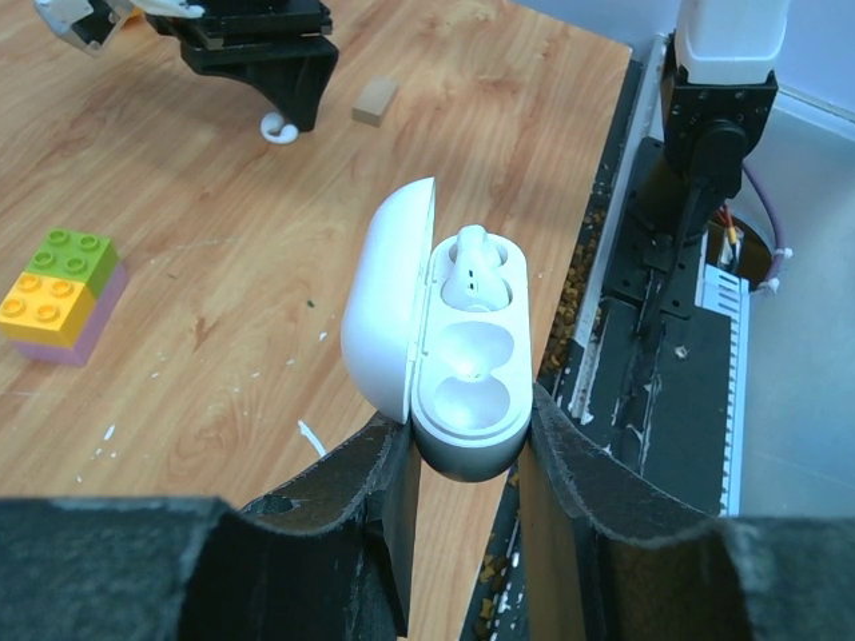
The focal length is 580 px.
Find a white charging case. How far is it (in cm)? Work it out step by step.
Position in the image: (437, 359)
Opposite edges: (428, 178), (442, 473)
Span in the image = √((442 − 428)² + (473 − 178)²) = 295 px
Actual span ≈ 6.2 cm
Depth = focal length × actual span / span in the image = 580 × 6.2 / 295 = 12.2 cm
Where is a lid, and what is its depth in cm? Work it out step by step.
Position in the image: (386, 293)
Opposite edges: (350, 291), (421, 301)
Span in the image = √((421 − 350)² + (301 − 291)²) = 72 px
Actual span ≈ 1.3 cm
Depth = focal length × actual span / span in the image = 580 × 1.3 / 72 = 10.5 cm
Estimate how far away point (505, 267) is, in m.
0.136
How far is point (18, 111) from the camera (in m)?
0.407
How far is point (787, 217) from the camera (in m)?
0.534
